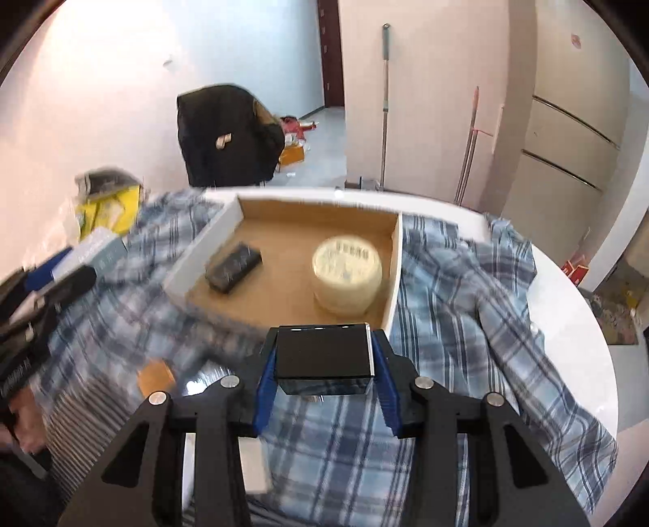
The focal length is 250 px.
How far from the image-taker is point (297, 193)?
16.87 inches

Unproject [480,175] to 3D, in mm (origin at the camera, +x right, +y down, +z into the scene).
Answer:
(971, -593, 1241)

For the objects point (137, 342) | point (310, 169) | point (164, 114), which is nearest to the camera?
point (137, 342)

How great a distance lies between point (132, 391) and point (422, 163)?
164.4 cm

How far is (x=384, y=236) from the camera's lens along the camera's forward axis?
0.324 metres

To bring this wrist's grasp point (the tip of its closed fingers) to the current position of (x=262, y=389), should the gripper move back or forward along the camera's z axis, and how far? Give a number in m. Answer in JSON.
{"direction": "back", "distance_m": 0.052}

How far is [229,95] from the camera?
3.433ft

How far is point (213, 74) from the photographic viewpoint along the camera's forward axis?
153.2cm

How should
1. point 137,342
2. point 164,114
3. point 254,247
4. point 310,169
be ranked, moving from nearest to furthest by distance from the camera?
1. point 137,342
2. point 254,247
3. point 164,114
4. point 310,169

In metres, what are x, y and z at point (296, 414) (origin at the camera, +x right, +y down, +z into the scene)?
(-0.024, 0.128, 0.195)

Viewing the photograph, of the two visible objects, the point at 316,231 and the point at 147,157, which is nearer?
the point at 316,231

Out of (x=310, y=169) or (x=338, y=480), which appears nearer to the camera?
(x=338, y=480)

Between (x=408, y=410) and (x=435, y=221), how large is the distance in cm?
34.1

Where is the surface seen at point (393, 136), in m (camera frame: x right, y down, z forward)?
(0.424, -0.816, 1.314)

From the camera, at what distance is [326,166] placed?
6.870ft

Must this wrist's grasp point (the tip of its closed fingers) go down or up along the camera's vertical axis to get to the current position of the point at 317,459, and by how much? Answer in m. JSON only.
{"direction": "down", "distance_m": 0.123}

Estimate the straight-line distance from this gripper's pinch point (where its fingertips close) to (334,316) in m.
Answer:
0.127

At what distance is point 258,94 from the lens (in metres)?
2.171

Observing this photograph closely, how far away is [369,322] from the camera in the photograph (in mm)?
248

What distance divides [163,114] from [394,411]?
6.949ft

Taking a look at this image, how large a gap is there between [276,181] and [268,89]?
1.427m

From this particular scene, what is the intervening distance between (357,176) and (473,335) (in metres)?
1.615

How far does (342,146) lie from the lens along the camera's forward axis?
240.7 centimetres

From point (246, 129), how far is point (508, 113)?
1423mm

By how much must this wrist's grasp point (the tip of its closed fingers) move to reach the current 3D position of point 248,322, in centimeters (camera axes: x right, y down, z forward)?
(-6.8, 1.0, 8.2)

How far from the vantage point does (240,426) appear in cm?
6.2

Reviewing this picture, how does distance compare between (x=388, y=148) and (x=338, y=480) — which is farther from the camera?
(x=388, y=148)
